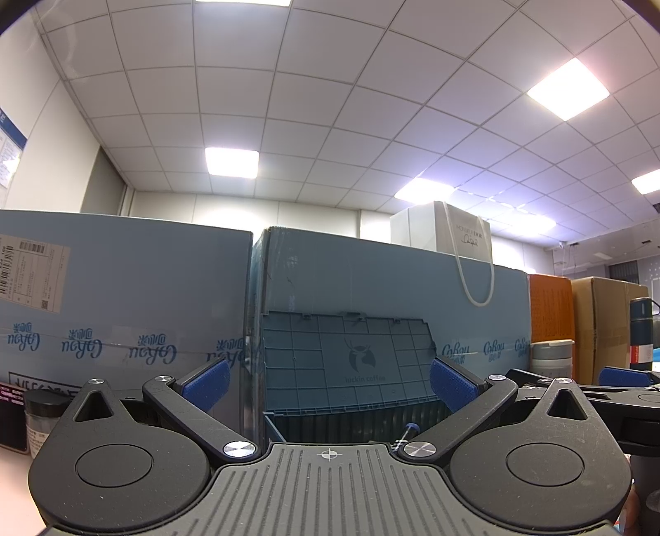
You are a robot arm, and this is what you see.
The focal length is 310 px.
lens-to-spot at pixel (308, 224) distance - 163.2 in.
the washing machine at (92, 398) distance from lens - Not in frame.
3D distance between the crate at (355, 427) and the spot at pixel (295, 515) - 9.7 in.
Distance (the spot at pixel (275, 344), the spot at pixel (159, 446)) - 8.8 in.
